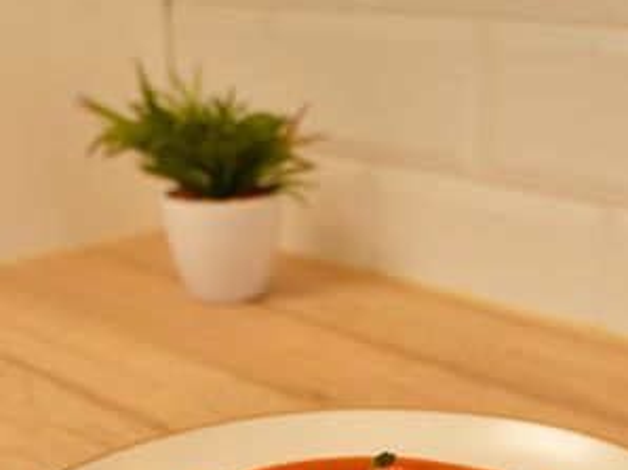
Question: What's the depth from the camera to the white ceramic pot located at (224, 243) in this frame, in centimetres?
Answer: 105.4 cm

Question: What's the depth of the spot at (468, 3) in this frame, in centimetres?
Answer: 101.8 cm

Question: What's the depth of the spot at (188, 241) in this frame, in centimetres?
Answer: 106.0 cm

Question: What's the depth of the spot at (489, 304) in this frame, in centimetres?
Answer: 108.1 cm

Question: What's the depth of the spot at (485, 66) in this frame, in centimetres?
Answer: 102.1 cm

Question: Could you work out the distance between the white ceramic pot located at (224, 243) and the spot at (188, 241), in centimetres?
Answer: 2.3 cm

